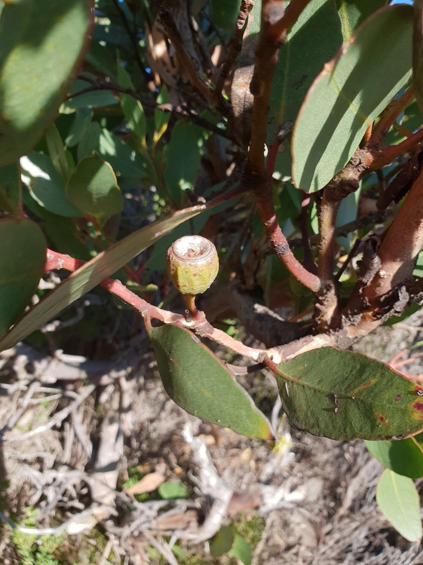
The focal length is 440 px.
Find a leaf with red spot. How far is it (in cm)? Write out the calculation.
Position in the image: (205, 382)
Edge pixels: (149, 329), (270, 439)
Size in pixels = √((270 - 149)² + (439 - 329)²) = 164 px
True size ≈ 4.6 cm
Distance from the camera = focal length · true size / size in pixels = 440 · 4.6 / 164 = 12.3 cm
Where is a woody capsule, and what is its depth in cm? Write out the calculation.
Position in the image: (192, 267)
Edge pixels: (192, 317), (193, 236)
Size in pixels = √((193 - 192)² + (317 - 236)²) = 81 px
True size ≈ 2.3 cm
Distance from the camera = focal length · true size / size in pixels = 440 · 2.3 / 81 = 12.5 cm
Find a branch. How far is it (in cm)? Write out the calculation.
Position in the image: (163, 313)
Edge pixels: (48, 257), (279, 359)
Size in pixels = √((279 - 48)² + (359 - 257)²) = 253 px
True size ≈ 8.0 cm
Distance from the camera = focal length · true size / size in pixels = 440 · 8.0 / 253 = 13.9 cm
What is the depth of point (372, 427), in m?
0.122
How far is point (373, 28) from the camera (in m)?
0.097
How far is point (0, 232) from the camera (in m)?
0.110
